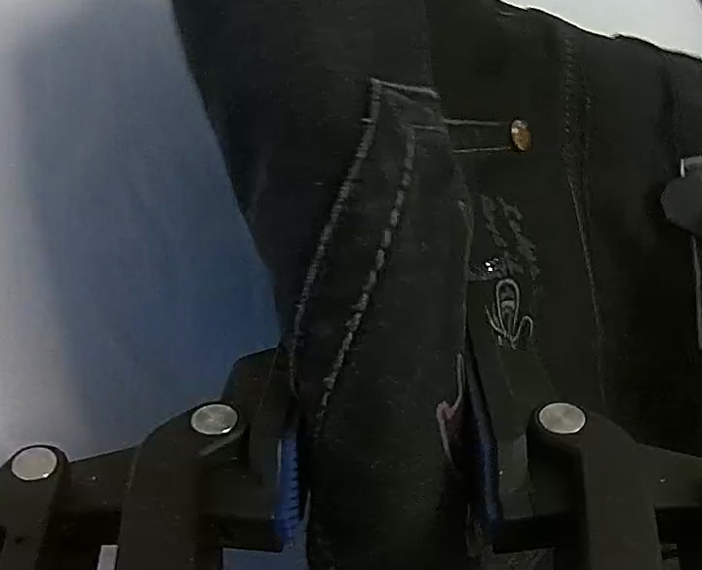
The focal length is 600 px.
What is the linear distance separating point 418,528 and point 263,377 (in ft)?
0.109

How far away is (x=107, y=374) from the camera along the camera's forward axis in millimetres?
162

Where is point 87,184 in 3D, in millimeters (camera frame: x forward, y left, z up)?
(168, 79, 27)

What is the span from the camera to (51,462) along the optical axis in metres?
0.073

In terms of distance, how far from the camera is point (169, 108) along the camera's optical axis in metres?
0.190

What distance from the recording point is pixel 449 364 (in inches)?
3.58

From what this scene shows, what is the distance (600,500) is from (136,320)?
141 mm

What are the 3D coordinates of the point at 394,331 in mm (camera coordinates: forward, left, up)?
(88, -6, -7)

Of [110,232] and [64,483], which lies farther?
[110,232]

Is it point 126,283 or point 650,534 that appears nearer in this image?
point 650,534

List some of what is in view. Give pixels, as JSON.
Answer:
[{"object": "folded black pants", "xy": [406, 126]}]

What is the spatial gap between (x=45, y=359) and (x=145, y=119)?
84 millimetres

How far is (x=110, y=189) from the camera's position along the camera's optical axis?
0.173 m

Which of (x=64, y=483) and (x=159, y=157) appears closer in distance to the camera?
(x=64, y=483)

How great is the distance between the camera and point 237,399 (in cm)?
9.0

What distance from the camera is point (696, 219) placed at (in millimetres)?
270

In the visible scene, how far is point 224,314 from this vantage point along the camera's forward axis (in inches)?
7.48

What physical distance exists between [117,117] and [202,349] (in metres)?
0.077
